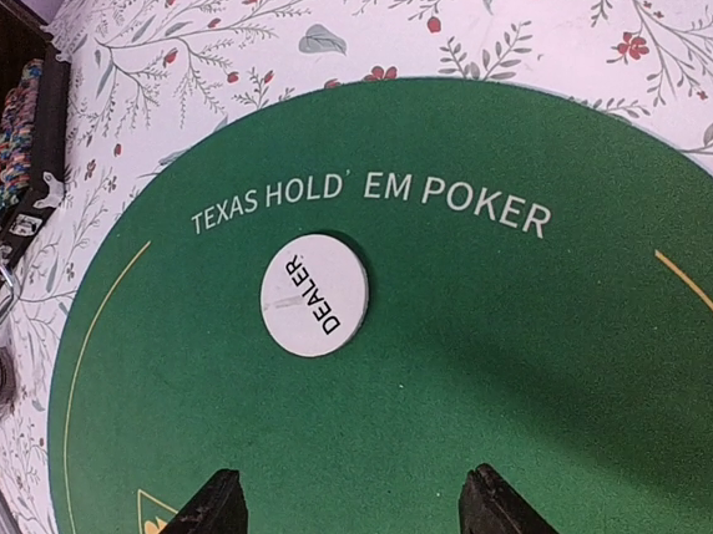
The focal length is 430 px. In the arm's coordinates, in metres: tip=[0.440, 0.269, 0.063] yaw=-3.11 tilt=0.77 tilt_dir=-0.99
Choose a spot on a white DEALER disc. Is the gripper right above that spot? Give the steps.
White DEALER disc: pixel (313, 296)
Where the gripper would land: (417, 447)
Offset right in the picture: about -0.038 m
Offset up in the picture: about 0.056 m
Picture right, in the arm's axes = (cos(yaw), sin(yaw)) = (cos(-3.11), sin(-3.11)) = (-1.000, -0.032)
Picture up, in the arm's axes = (-sin(yaw), cos(yaw)) = (0.032, -1.000)
Move = offset right * picture right + offset up * picture up = -0.038 * (-1.000, -0.032) + 0.056 * (0.032, -1.000) = (0.040, -0.055) m
New position = tip + move = (0.440, 0.269) + (0.040, -0.055) = (0.480, 0.214) m
Distance to move = sqrt(0.040^2 + (-0.055)^2) = 0.068 m
Lined up (within 0.02 m)? 0.068 >= 0.02, so no
